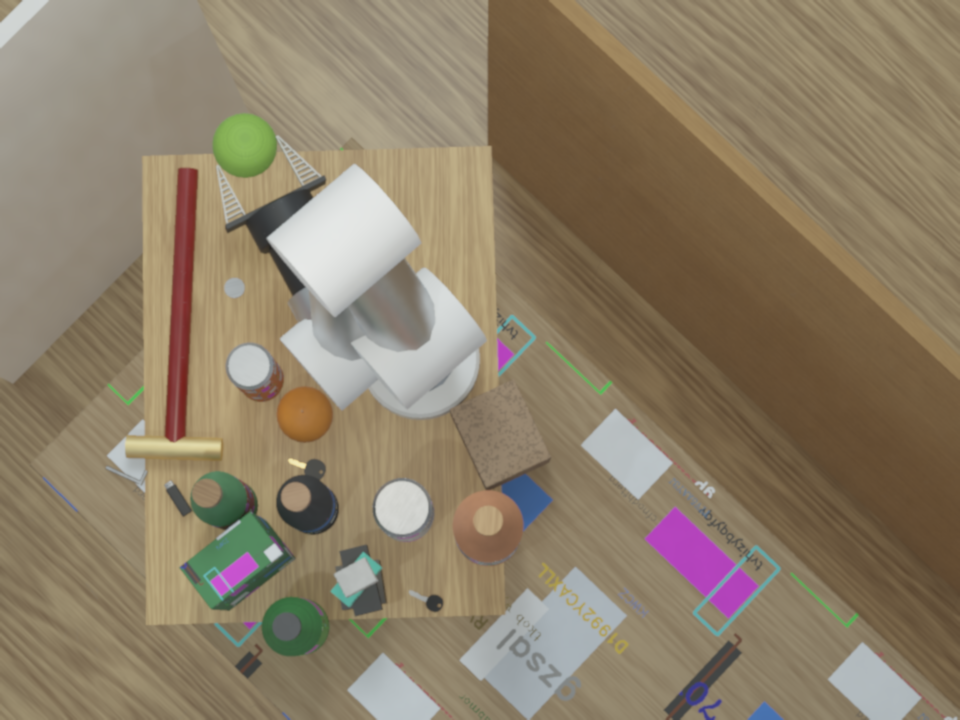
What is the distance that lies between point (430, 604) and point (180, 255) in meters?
0.499

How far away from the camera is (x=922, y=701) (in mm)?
2417

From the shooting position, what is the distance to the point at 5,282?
9.619ft

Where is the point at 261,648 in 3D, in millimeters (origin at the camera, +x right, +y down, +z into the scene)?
(-251, 332, 2427)

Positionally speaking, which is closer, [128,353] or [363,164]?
[363,164]

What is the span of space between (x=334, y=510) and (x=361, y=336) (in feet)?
0.814

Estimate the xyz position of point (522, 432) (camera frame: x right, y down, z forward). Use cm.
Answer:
(4.8, 8.2, 237.8)

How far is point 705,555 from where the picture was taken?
2439 millimetres

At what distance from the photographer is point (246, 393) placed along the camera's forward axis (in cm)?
237.7

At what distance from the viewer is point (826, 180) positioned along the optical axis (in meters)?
3.401

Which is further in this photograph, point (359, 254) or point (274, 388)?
point (274, 388)

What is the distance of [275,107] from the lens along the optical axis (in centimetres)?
341.9

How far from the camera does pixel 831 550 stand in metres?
3.326

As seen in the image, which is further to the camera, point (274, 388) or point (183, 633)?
point (183, 633)

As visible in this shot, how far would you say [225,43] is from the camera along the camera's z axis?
135.14 inches

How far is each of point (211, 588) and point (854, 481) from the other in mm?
1301

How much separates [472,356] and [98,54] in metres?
0.591
